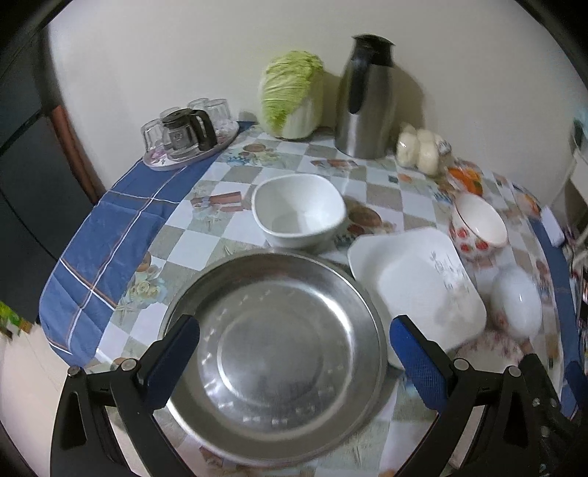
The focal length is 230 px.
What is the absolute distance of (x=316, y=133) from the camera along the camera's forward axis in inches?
20.18

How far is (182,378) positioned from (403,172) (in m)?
0.510

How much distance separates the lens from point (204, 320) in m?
0.241

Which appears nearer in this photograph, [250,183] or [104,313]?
[104,313]

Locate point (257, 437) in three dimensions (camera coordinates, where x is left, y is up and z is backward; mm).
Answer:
(35, -183, -165)

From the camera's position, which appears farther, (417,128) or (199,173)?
(417,128)

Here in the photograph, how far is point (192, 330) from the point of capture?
0.095 m

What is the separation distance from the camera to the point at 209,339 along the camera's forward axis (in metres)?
0.230

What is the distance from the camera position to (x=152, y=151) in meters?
0.473

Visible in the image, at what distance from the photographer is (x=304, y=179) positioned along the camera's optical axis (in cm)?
30.1

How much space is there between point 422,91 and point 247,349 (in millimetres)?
633

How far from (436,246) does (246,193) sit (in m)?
0.314

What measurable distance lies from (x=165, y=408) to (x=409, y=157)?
0.569 m

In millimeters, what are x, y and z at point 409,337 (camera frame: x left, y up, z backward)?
(-51, -37, -84)

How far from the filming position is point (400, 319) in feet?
0.316

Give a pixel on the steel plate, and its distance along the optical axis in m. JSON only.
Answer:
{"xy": [273, 356], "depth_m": 0.221}

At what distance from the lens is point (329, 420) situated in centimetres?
17.4

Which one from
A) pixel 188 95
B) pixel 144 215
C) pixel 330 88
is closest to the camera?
pixel 144 215
